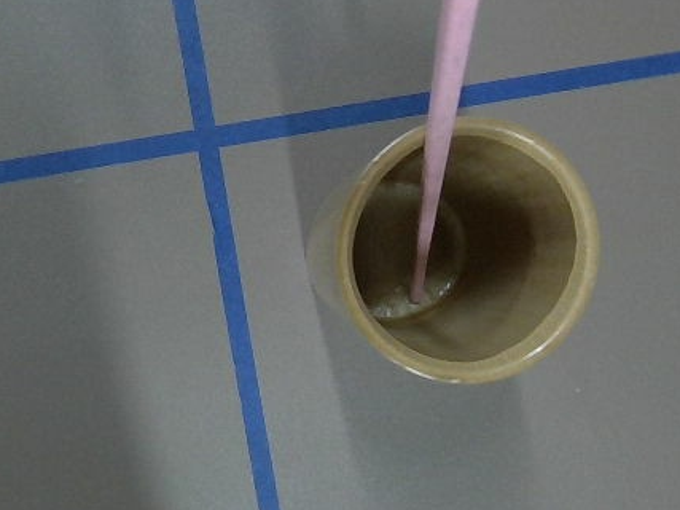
**Question:** is the spot at (610, 82) closer than 18 inches to the camera
**Answer:** Yes

**Question:** The spot at (433, 480) — depth? Answer in a sentence.
**Answer:** Relative to the camera, the spot at (433, 480) sits at a depth of 14.2 inches.

**Question:** Find the distance between the chopstick @ (453, 77) and the camera. Answer in a sentence.
**Answer:** The estimated depth of the chopstick @ (453, 77) from the camera is 7.6 inches.

**Question:** What's the depth to the spot at (233, 8)? Answer in a sentence.
**Answer:** The picture puts the spot at (233, 8) at a depth of 13.5 inches.

**Question:** depth of the spot at (500, 459)
Answer in a sentence.
**Answer:** From the lens, the spot at (500, 459) is about 14.3 inches away.

**Question:** Quick sanity check: the spot at (252, 488) more than 20 inches out from the camera?
**Answer:** No

**Question:** Give me the depth of the spot at (617, 440). Answer in a sentence.
**Answer:** From the look of it, the spot at (617, 440) is 14.6 inches from the camera.

**Question:** distance camera the spot at (613, 502)
Answer in a sentence.
**Answer:** Looking through the camera, the spot at (613, 502) is about 14.6 inches away.

